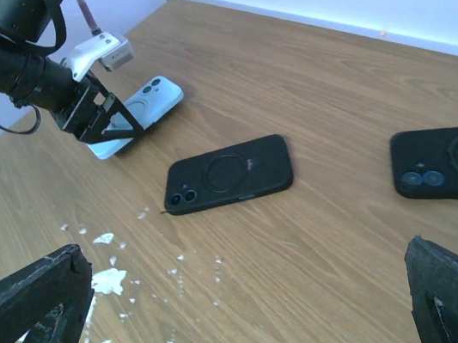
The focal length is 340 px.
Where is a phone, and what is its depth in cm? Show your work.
Position in the image: (248, 170)
Endpoints: (165, 192), (290, 159)
Size in the image = √((290 − 165)² + (192 − 159)²) = 129 px
Physical size ≈ 15.1 cm
Depth = focal length × physical size ÷ size in the image = 340 × 15.1 ÷ 129 = 39.8 cm
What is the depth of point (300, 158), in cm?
38.1
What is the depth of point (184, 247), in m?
0.360
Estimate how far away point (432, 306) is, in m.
0.083
